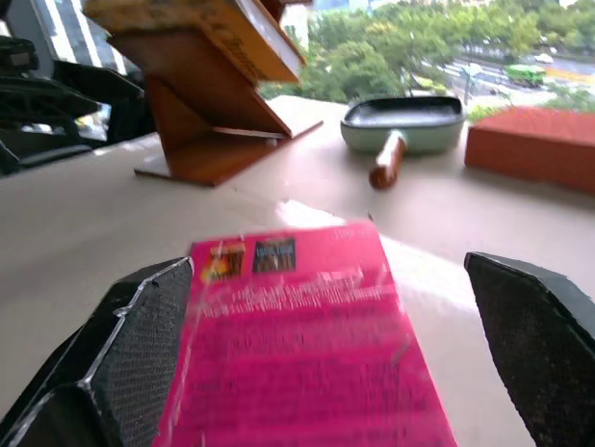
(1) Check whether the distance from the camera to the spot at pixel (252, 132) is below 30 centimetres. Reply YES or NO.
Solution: NO.
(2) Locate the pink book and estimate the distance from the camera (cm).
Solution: (298, 351), 16.9 centimetres
